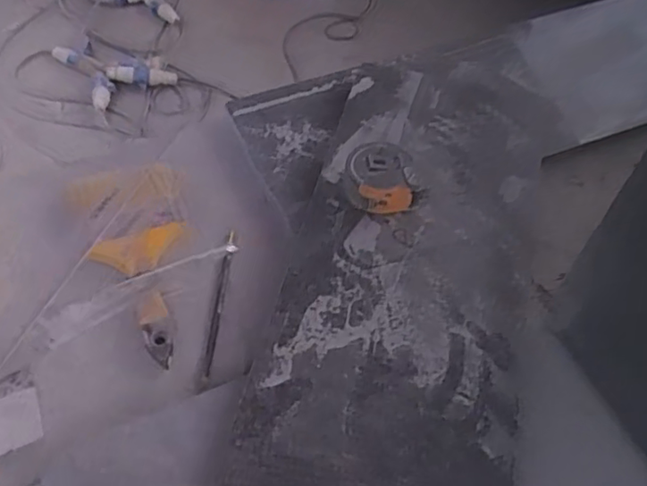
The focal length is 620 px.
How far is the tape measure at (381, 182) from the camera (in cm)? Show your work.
Opposite edges: (377, 141), (377, 214)
Real size ≈ 7.1 cm
Apparent size = 214 − 141 = 73 px
Distance from the camera = focal length × real size ÷ apparent size = 620 × 7.1 ÷ 73 = 60.3 cm
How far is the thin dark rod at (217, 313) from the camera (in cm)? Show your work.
Opposite edges: (232, 230), (202, 376)
Real size ≈ 14.3 cm
Apparent size = √((232 − 202)² + (376 − 230)²) = 149 px
Distance from the camera = focal length × real size ÷ apparent size = 620 × 14.3 ÷ 149 = 59.5 cm
